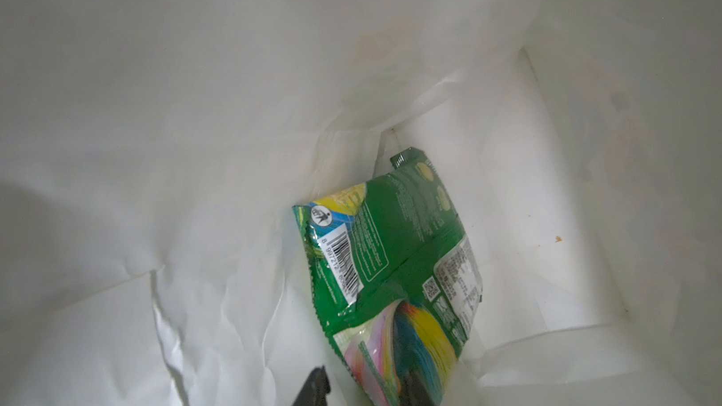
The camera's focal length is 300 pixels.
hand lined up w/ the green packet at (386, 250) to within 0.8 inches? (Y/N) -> Y
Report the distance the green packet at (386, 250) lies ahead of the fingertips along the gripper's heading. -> 73 millimeters
